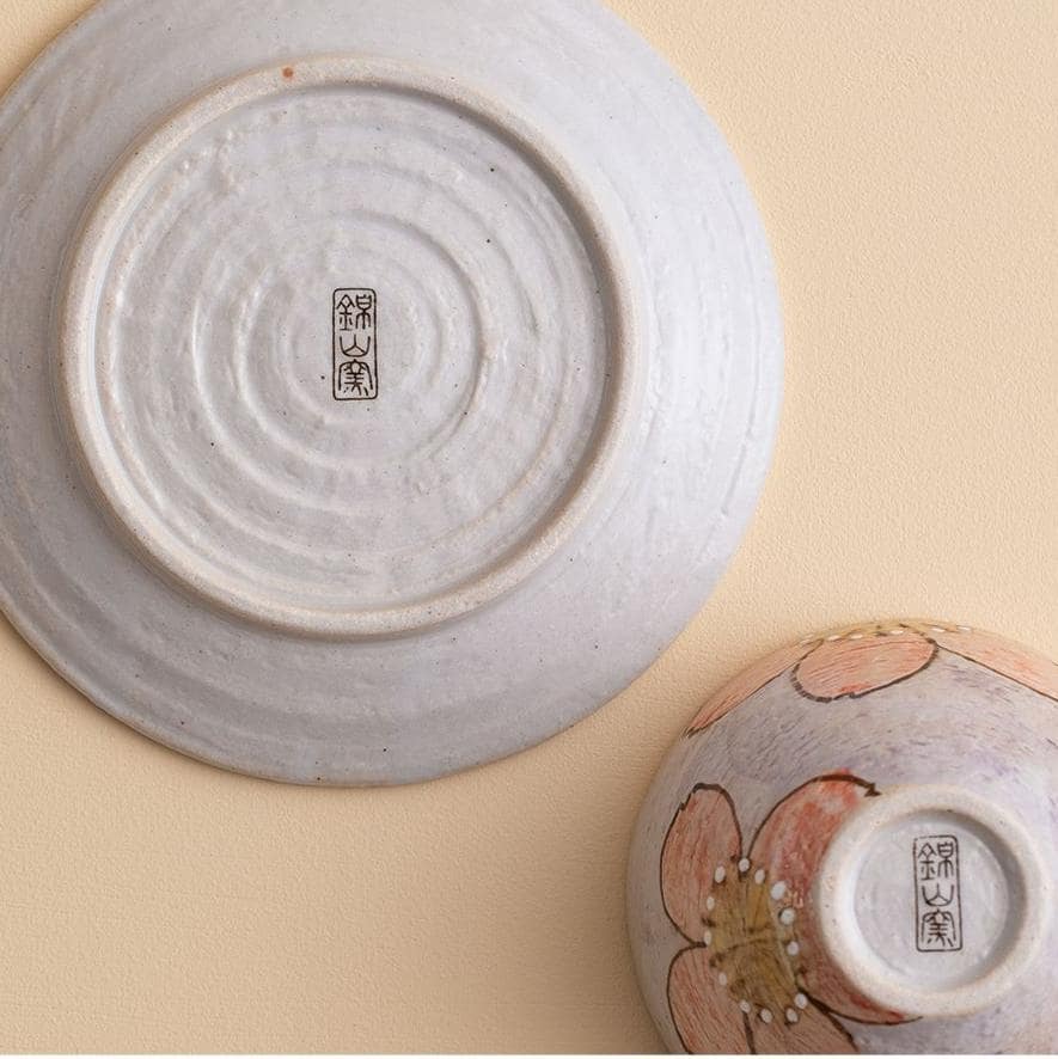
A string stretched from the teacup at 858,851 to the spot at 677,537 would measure 74 mm.
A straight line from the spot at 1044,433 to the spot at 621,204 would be 99 mm long.
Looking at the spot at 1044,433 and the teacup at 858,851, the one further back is the spot at 1044,433.
